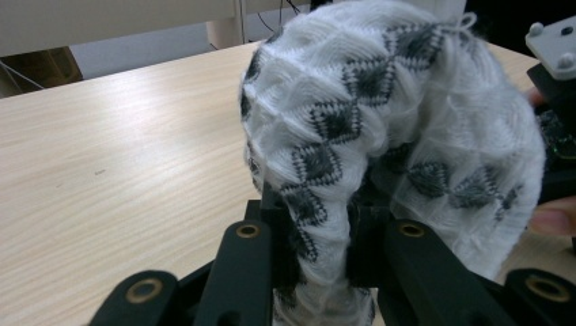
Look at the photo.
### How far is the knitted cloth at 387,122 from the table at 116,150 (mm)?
roughly 295 millimeters

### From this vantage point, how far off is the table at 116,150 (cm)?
Somewhere near 29.1 centimeters.

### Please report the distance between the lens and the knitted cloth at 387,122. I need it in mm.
It's 69 millimeters away.

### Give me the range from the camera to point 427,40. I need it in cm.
Estimated at 6.2 centimeters.

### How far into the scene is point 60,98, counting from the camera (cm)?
Its depth is about 36.3 centimeters.

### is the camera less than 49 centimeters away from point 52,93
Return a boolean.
true

